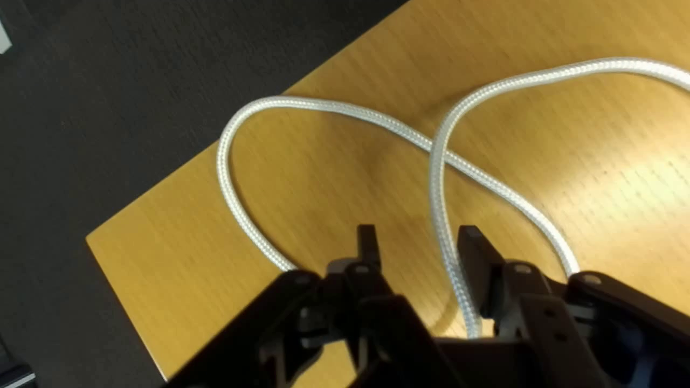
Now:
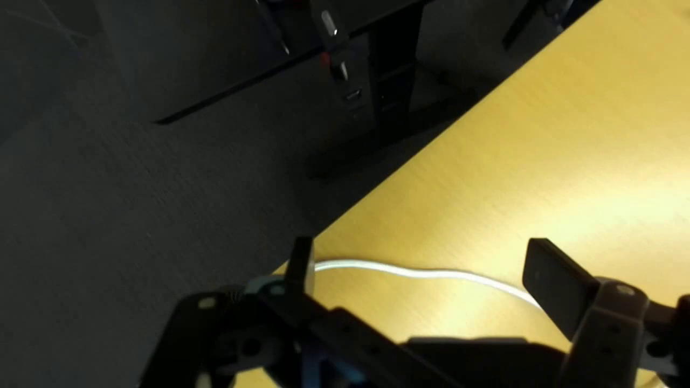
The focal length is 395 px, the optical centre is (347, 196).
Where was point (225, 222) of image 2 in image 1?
hidden
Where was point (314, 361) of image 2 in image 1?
on the gripper
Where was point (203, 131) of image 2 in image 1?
[254, 21]
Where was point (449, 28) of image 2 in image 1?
out of view
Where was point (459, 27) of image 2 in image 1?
out of view
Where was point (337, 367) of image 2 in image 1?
on the gripper
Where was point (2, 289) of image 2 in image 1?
[55, 168]
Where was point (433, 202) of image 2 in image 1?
out of view
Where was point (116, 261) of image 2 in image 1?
[159, 154]
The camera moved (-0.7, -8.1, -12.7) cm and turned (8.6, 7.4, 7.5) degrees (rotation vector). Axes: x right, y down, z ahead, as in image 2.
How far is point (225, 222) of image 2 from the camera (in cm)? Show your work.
Match in image 1: hidden, so can't triangulate
Depth by eye ≈ 138.2 cm
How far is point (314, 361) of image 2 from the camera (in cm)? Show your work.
Match in image 1: it moves with the camera, so can't triangulate
Depth by eye ≈ 9.3 cm
